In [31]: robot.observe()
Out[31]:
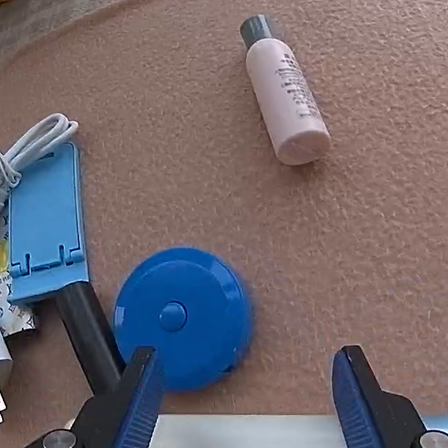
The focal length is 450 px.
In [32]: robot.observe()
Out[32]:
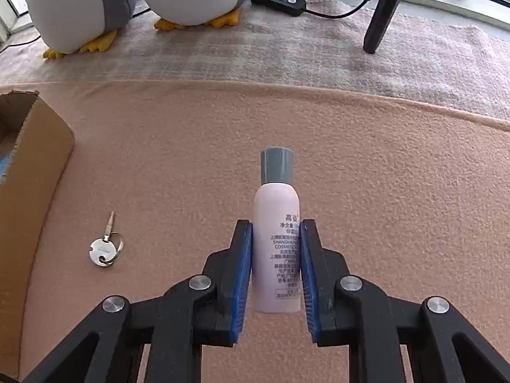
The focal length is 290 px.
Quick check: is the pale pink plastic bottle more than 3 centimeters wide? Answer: No.
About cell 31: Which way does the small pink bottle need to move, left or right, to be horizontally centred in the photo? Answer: Left.
